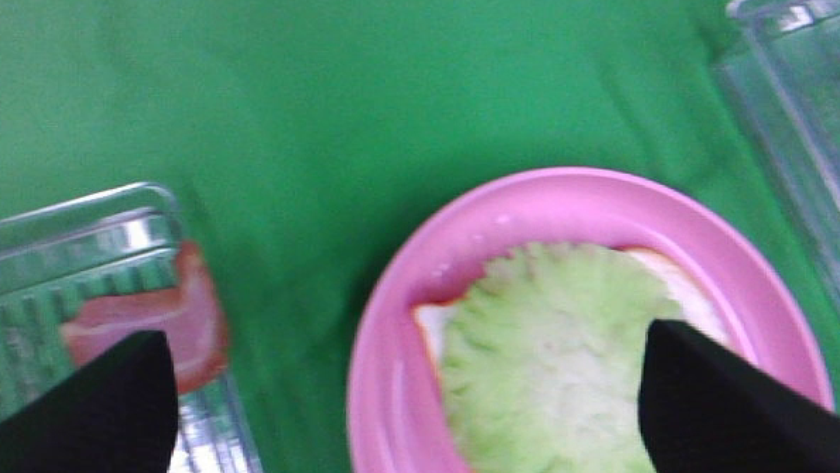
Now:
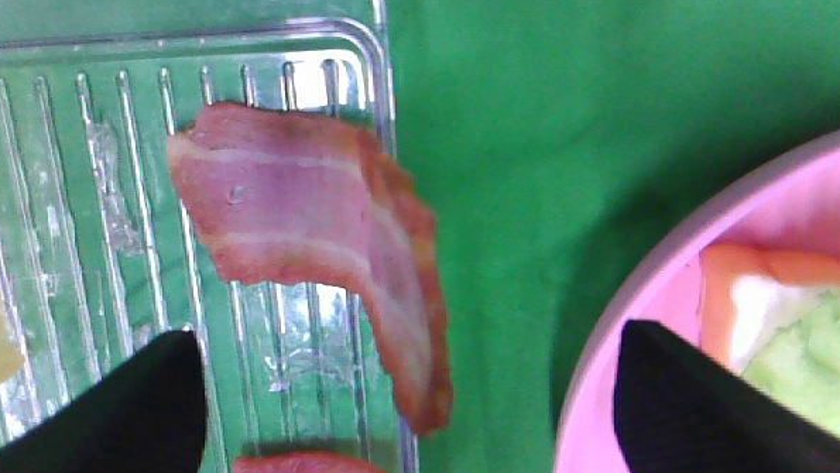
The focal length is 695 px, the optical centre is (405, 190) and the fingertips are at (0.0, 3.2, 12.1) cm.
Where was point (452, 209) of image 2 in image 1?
[255, 330]
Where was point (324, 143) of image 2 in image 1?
[164, 304]
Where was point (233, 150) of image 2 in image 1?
[106, 324]
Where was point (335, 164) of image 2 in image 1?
[174, 314]
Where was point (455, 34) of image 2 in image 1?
[230, 225]
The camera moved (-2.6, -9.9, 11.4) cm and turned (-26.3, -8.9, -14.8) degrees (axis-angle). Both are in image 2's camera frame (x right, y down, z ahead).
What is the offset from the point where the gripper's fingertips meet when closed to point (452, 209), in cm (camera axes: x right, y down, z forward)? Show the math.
Match in image 1: (255, 330)
Lens distortion: small
Without the rotation = (255, 330) rotated by (26.3, 8.9, 14.8) degrees = (375, -21)
Shift in y = -21 − 209 = -230 px
Pixels from centre = -21 − 190 = -211 px
Depth = (focal length × move down − pixels from centre × move ahead) / shift = (695 × (-9.9) − (-211) × 11.4) / (-230) = (-6880.5 − (-2405.4)) / (-230) = -4475.1 / (-230) = 19.5 cm
Right of the camera = (x − centre x) × depth / focal length = (452 − 405) × 19.5 / 695 = 1.3 cm
Down from the camera = (y − centre y) × depth / focal length = (209 − 190) × 19.5 / 695 = 0.5 cm
From the fingertips = (right, down, depth) − fingertips = (1.3, 0.5, 19.5) − (0.0, 3.2, 12.1) = (1.3, -2.7, 7.4) cm
Would closing now pinch that exact spot? no
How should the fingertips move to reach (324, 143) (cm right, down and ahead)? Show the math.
Match in image 1: (164, 304)
Lens distortion: small
Without the rotation = (164, 304) rotated by (26.3, 8.9, 14.8) degrees = (292, -71)
Shift in y = -71 − 143 = -214 px
Pixels from centre = -71 − 190 = -261 px
Depth = (focal length × move down − pixels from centre × move ahead) / shift = (695 × (-9.9) − (-261) × 11.4) / (-214) = (-6880.5 − (-2975.4)) / (-214) = -3905.1 / (-214) = 18.2 cm
Right of the camera = (x − centre x) × depth / focal length = (324 − 405) × 18.2 / 695 = -2.1 cm
Down from the camera = (y − centre y) × depth / focal length = (143 − 190) × 18.2 / 695 = -1.2 cm
From the fingertips = (right, down, depth) − fingertips = (-2.1, -1.2, 18.2) − (0.0, 3.2, 12.1) = (-2.1, -4.4, 6.1) cm
Would closing now pinch that exact spot? no
